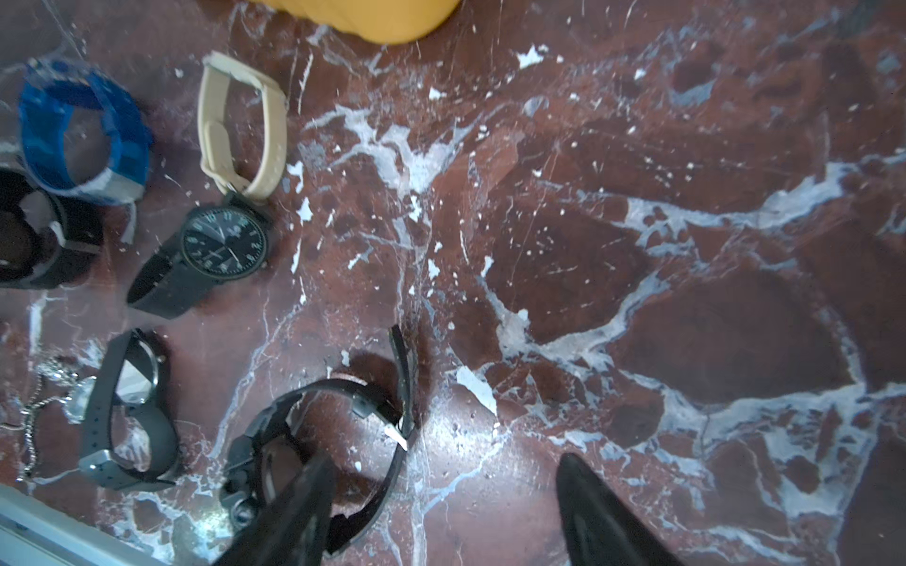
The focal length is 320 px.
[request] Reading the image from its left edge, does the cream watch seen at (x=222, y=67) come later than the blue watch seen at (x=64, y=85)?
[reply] Yes
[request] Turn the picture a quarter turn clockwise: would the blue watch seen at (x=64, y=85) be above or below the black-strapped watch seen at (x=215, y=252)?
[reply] Above
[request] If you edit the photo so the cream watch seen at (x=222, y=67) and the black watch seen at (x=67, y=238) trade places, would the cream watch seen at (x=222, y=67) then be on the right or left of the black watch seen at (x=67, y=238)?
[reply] Left
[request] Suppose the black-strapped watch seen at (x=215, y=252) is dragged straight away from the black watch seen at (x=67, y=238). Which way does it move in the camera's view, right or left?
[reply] Right
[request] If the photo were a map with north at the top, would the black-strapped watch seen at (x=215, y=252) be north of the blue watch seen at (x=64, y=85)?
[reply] No
